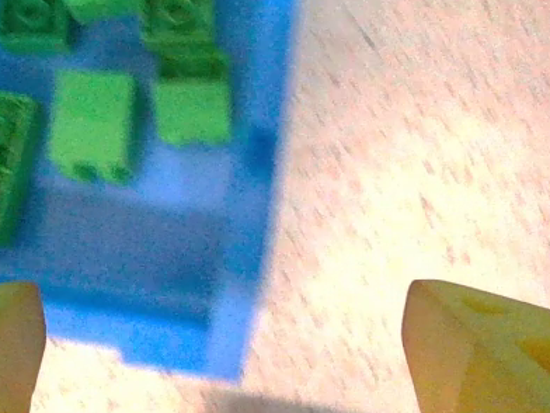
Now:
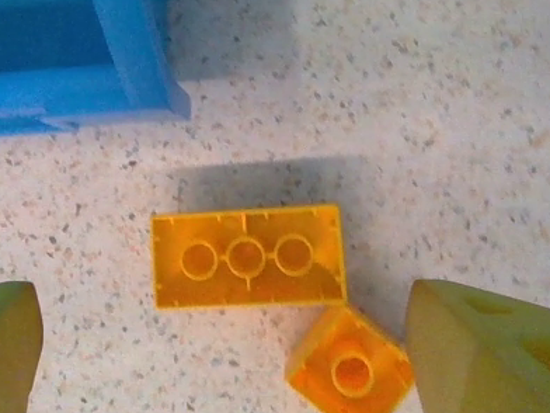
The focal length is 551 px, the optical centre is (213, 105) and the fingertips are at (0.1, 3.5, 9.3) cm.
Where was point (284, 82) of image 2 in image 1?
[321, 328]
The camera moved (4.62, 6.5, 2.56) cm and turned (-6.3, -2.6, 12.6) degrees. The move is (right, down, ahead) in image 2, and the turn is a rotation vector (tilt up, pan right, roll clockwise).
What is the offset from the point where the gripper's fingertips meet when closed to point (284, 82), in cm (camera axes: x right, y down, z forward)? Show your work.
Match in image 1: (321, 328)
Lens distortion: small
Without the rotation = (321, 328) rotated by (6.3, 2.6, -12.6) degrees = (381, 232)
Parallax in y = 232 − 82 = 150 px
Pixels from centre = 232 − 105 = 127 px
Depth = (focal length × move down − pixels from centre × move ahead) / parallax = (551 × 6.5 − 127 × 2.56) / 150 = (3581.5 − 325.12) / 150 = 3256.38 / 150 = 21.7 cm
Right of the camera = (x − centre x) × depth / focal length = (284 − 213) × 21.7 / 551 = 2.8 cm
Down from the camera = (y − centre y) × depth / focal length = (82 − 105) × 21.7 / 551 = -0.9 cm
Offset = (right, down, depth) − fingertips = (2.8, -0.9, 21.7) − (0.1, 3.5, 9.3) = (2.7, -4.4, 12.4) cm
If I closed now, would that point be between the fingertips? no
